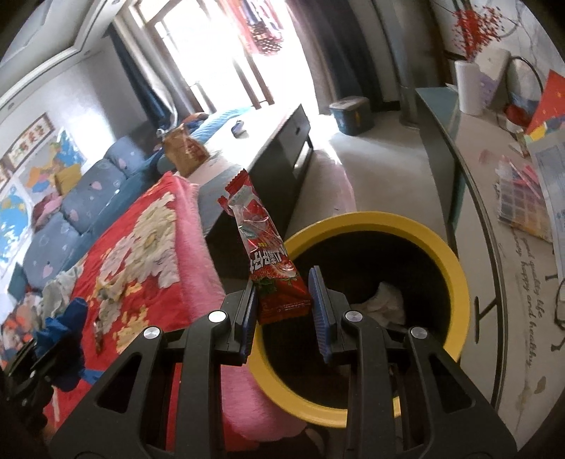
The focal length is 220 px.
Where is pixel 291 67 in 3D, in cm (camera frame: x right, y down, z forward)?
(10.4, -190.6, 213.7)

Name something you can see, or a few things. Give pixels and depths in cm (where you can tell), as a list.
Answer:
- red snack wrapper [263,247]: 12.1 cm
- white roll [468,88]
- blue sofa [88,198]
- glass-topped side table [501,247]

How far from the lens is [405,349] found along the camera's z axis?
61mm

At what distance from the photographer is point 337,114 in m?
1.52

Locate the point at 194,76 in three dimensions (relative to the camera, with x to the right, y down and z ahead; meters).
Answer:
(-1.109, -1.870, 2.123)

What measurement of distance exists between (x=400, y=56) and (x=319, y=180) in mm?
1102

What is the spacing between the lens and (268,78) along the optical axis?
211.4cm

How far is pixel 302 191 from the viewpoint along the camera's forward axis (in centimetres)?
129.7

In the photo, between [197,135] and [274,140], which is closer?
[274,140]

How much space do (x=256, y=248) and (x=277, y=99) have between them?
2592 mm

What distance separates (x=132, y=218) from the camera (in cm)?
54.9

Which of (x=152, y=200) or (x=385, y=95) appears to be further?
(x=385, y=95)

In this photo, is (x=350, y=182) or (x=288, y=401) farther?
(x=350, y=182)

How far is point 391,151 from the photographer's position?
4.023ft

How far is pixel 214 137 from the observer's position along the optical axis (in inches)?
57.04

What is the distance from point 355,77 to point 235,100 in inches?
60.22

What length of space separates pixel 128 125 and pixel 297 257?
3.58 metres

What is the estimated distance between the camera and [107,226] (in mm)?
1538
